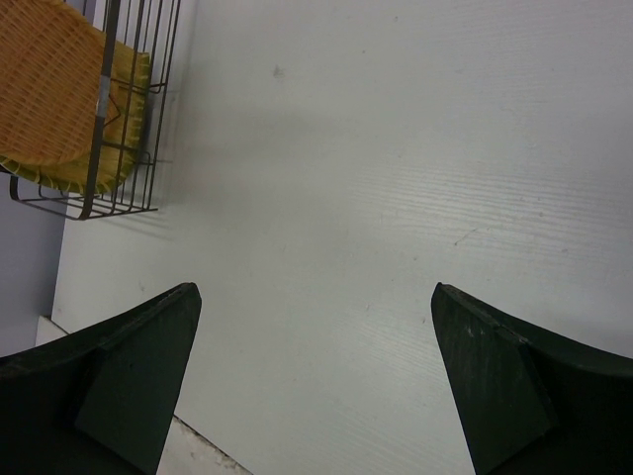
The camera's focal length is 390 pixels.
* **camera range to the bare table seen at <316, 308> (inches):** 15
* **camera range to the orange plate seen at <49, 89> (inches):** 17
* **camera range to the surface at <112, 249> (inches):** 24
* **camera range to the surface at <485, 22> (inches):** 12
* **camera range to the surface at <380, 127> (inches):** 14
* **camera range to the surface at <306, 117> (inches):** 16
